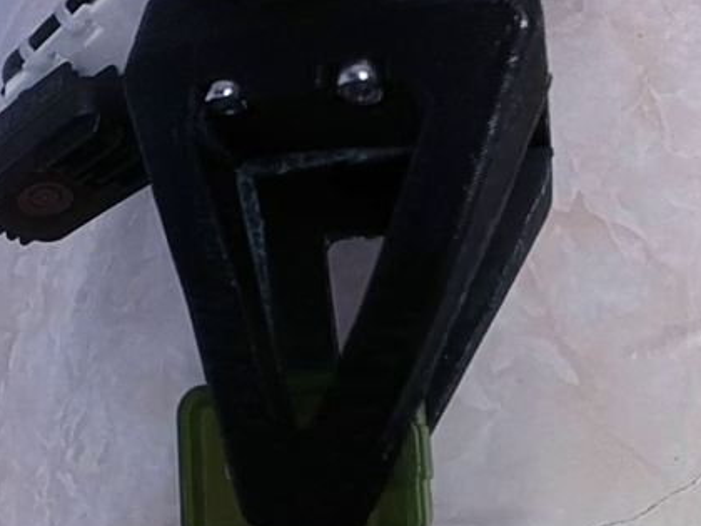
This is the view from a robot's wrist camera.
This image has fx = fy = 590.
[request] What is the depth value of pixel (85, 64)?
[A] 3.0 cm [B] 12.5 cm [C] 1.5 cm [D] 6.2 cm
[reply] B
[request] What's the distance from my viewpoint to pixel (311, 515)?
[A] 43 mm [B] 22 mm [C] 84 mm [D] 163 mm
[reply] C
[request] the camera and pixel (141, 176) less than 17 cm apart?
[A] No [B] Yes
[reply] B
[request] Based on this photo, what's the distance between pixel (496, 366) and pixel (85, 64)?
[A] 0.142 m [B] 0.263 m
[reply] A
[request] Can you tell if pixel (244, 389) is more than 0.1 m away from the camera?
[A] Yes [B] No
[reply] B
